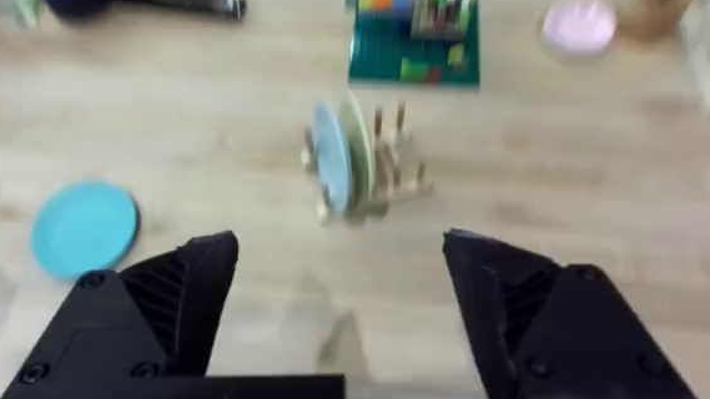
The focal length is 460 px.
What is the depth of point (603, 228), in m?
0.478
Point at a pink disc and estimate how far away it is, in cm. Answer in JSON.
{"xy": [579, 23], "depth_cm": 57.1}
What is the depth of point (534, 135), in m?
0.525
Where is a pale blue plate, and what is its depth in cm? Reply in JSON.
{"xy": [86, 221], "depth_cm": 50.5}
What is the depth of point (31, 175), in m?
0.535
